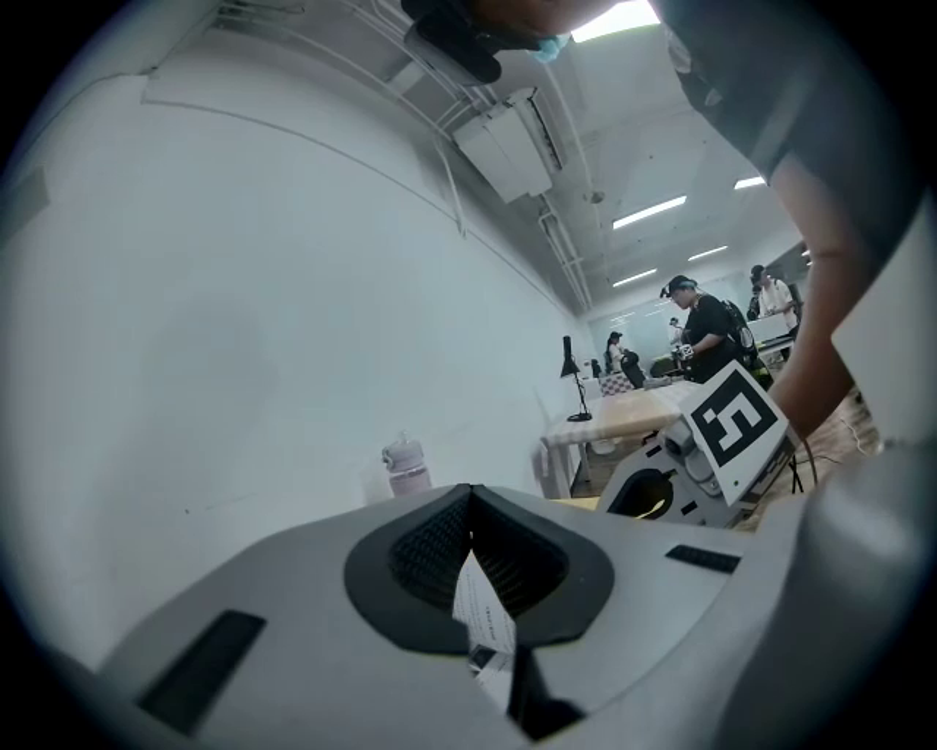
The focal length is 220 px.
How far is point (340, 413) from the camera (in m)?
0.47
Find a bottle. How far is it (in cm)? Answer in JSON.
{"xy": [401, 457], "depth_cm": 40.8}
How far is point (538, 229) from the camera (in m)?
3.02
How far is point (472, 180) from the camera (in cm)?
182.4
